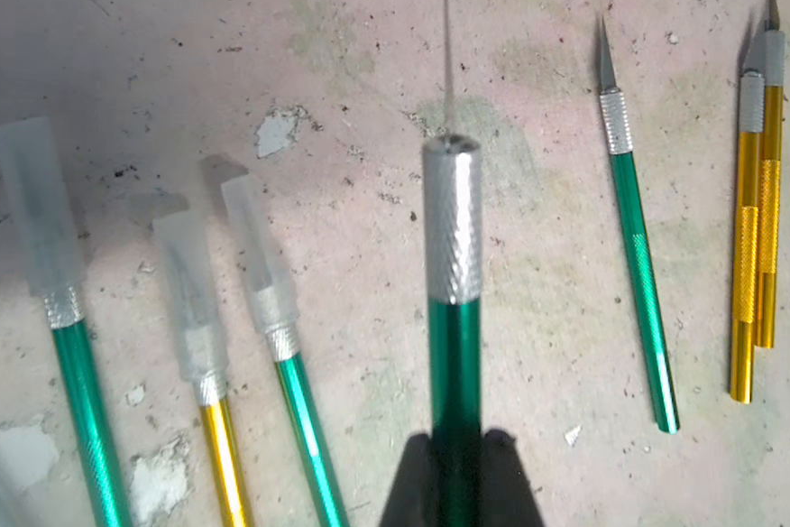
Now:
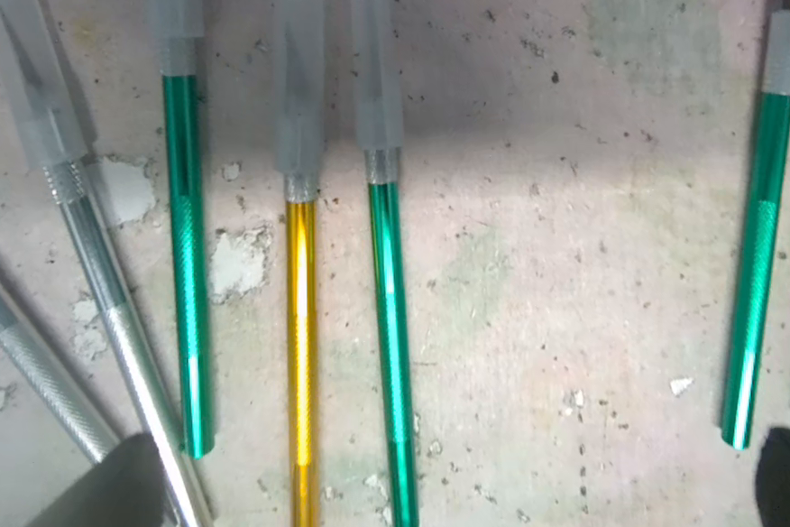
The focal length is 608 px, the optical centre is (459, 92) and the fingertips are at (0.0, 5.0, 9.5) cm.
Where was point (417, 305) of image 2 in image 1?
[340, 454]
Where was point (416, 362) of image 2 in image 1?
[351, 507]
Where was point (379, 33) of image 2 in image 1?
[257, 226]
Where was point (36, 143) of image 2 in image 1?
out of view
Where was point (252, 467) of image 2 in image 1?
out of view
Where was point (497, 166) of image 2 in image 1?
[383, 306]
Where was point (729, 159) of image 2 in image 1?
[560, 239]
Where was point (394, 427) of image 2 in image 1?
out of view
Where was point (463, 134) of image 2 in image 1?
[347, 288]
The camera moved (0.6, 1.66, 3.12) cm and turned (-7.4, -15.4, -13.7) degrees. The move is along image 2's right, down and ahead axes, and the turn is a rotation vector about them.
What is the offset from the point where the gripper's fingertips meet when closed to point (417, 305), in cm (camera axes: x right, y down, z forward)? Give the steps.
In image 1: (340, 454)
Lens distortion: small, but non-square pixels can throw off triangulation
Depth ≈ 16.2 cm
Right of the camera ≈ -1.1 cm
Down from the camera ≈ 5.3 cm
Offset = (right, down, depth) - fingertips = (-1.1, 5.3, 16.2) - (0.0, 5.0, 9.5) = (-1.1, 0.3, 6.7) cm
Would the fingertips close on that exact spot? no
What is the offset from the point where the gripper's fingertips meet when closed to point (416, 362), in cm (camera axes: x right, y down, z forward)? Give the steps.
In image 1: (351, 507)
Lens distortion: small, but non-square pixels can throw off triangulation
Depth ≈ 16.4 cm
Right of the camera ≈ -1.2 cm
Down from the camera ≈ 6.8 cm
Offset = (right, down, depth) - fingertips = (-1.2, 6.8, 16.4) - (0.0, 5.0, 9.5) = (-1.2, 1.8, 6.9) cm
Would the fingertips close on that exact spot? no
